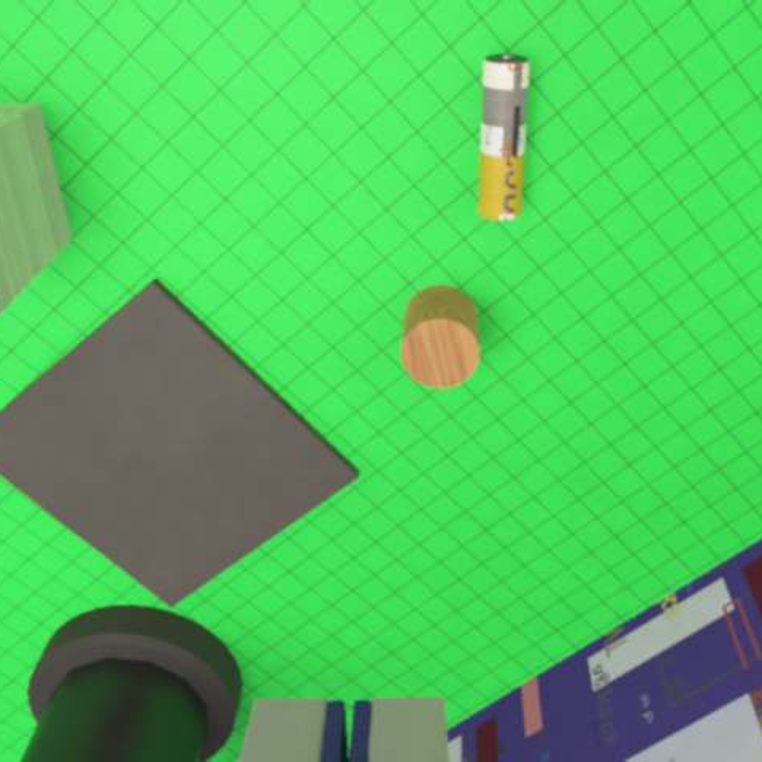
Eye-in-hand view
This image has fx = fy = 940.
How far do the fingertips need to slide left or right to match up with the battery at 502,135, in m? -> Approximately 0.032 m to the right.
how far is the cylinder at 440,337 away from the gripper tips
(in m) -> I'd put it at 0.204 m.
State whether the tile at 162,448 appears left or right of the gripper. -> My answer: left.
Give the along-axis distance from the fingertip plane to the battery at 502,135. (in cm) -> Looks like 21.3 cm.
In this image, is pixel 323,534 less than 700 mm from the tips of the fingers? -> Yes
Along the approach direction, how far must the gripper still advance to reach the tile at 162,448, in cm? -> Looks like 22.1 cm.
